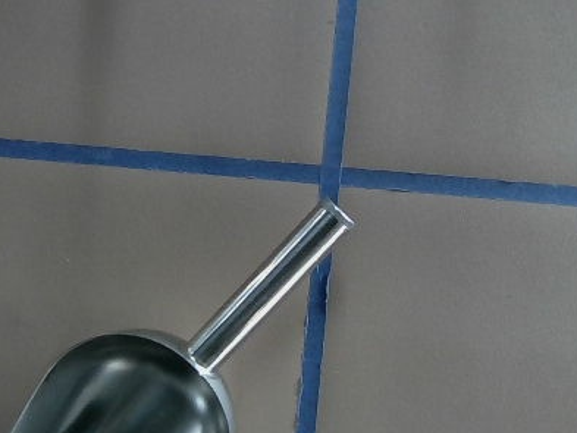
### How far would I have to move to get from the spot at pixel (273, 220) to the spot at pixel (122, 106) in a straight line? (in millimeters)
101 millimeters

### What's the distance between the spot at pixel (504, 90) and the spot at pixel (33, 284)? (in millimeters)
266 millimeters

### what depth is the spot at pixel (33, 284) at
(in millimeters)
356 millimeters

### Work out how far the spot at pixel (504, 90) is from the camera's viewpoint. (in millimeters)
356 millimeters

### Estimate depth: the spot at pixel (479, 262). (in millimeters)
349 millimeters

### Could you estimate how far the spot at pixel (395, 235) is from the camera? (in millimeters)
352 millimeters

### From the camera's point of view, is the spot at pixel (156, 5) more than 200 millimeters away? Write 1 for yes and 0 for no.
1

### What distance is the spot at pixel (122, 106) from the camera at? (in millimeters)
362 millimeters

